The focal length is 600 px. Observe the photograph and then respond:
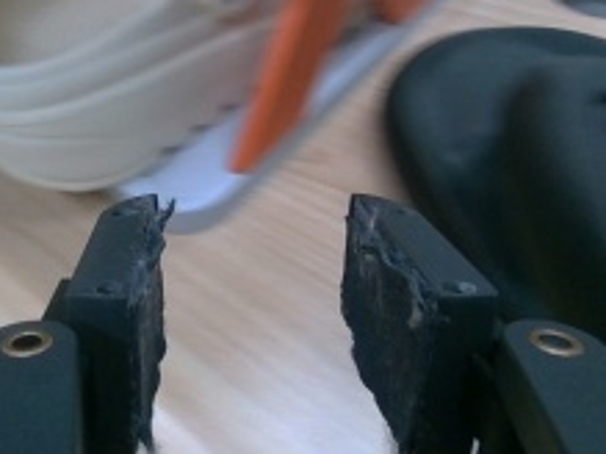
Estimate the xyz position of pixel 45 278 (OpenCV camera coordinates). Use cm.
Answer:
(-9.2, 1.9, 20.6)

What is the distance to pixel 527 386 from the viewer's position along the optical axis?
6.8 centimetres

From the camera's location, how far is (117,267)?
78 millimetres

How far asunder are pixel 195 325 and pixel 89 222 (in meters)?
0.06

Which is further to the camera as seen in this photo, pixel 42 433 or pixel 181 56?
pixel 181 56

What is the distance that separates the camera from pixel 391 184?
0.756 feet

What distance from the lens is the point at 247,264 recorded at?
209mm

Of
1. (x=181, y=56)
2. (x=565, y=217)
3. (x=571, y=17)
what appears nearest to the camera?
(x=565, y=217)

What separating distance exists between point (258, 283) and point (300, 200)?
1.52 inches

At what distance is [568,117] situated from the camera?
0.18 metres

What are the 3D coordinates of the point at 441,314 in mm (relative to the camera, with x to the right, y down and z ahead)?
(16, 11, 77)

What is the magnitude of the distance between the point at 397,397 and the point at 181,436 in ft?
0.34

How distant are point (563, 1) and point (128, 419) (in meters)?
0.30

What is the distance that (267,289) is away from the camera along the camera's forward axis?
0.20 meters

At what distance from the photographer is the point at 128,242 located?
84mm

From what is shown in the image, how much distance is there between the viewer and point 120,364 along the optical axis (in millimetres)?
73

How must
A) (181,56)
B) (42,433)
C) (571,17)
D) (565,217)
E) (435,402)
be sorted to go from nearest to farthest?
(42,433) → (435,402) → (565,217) → (181,56) → (571,17)

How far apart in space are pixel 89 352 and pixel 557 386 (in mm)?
53

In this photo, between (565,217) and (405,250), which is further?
(565,217)

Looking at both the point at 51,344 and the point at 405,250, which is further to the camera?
the point at 405,250

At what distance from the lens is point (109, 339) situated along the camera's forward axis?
7.2cm

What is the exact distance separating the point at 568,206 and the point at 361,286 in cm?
9.0

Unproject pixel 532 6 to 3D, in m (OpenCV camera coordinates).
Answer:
(0.105, -0.103, 0.296)
